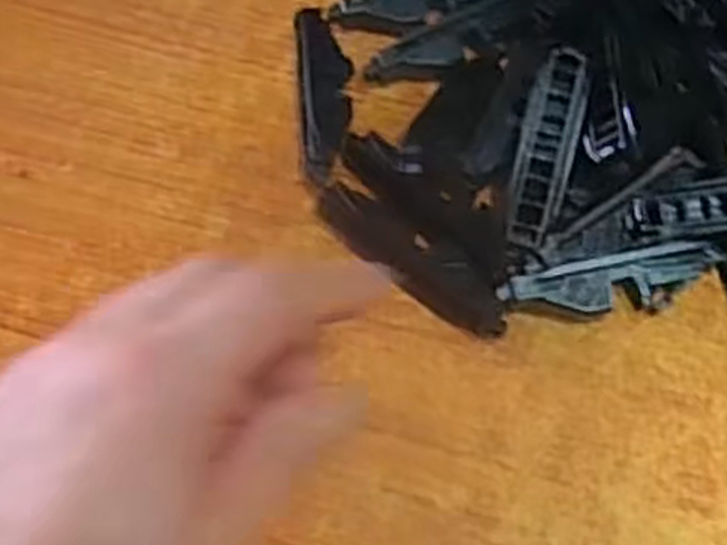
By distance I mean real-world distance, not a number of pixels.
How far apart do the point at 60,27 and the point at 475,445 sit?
245mm

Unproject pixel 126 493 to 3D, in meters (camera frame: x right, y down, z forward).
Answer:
(-0.053, 0.049, 0.231)

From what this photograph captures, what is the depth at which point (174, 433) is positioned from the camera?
0.240m

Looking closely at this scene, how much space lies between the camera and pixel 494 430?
0.337 metres

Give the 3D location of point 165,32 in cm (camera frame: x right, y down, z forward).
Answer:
(-8.2, -10.0, 42.9)

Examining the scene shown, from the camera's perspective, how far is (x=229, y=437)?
0.250m

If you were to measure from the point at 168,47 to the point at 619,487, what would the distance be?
0.250 meters

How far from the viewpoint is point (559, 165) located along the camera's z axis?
0.367m

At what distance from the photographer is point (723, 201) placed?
1.153 feet

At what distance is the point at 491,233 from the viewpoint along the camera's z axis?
1.191ft

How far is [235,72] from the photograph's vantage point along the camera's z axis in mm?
417

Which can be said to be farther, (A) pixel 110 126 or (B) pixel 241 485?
(A) pixel 110 126

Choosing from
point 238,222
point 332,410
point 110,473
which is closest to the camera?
point 110,473

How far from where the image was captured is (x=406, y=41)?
1.336ft

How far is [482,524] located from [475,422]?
34mm

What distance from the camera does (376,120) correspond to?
0.403 m

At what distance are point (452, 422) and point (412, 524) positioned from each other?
0.121 feet

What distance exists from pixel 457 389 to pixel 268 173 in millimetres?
113

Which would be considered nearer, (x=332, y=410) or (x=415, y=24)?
(x=332, y=410)

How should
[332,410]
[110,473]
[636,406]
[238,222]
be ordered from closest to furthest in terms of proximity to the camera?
[110,473] → [332,410] → [636,406] → [238,222]

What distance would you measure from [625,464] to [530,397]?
0.038 metres

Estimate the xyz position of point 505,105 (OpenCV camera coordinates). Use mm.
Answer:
(54, -64, 388)
